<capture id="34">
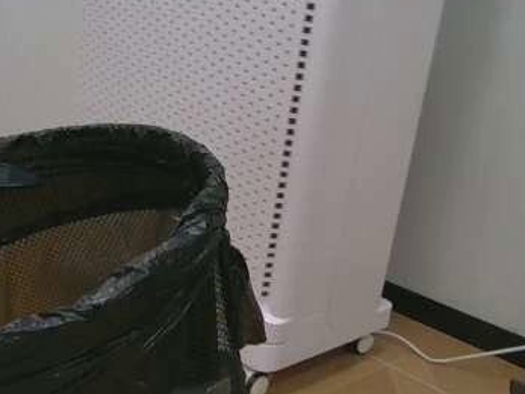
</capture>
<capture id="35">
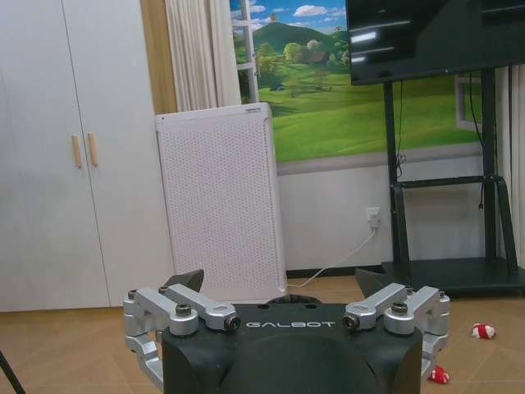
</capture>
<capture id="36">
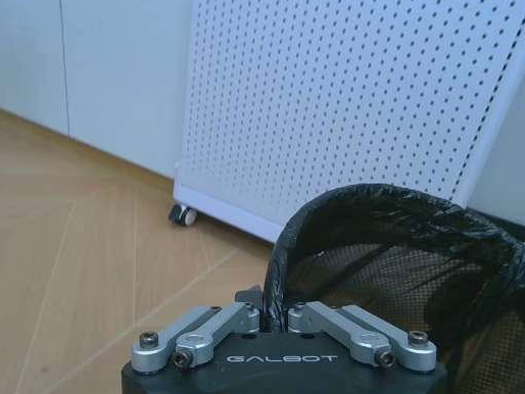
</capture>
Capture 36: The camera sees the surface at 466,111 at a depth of 21.7 inches.
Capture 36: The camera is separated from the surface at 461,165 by 22.8 inches.
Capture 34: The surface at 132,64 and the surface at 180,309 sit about 30.4 inches from each other.
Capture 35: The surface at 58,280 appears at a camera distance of 67.1 inches.
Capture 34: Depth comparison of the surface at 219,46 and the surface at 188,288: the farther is the surface at 219,46.
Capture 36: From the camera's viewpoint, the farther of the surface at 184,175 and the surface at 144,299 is the surface at 184,175.
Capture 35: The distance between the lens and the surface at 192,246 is 62.0 inches.
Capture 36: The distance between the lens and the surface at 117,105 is 36.0 inches.
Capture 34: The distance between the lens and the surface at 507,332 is 43.1 inches.
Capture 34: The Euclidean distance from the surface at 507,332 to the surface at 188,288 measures 38.6 inches.
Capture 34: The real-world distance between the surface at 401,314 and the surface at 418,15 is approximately 25.9 inches.
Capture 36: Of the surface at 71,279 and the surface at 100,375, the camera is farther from the surface at 71,279.
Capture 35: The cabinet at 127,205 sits 63.5 inches from the camera.
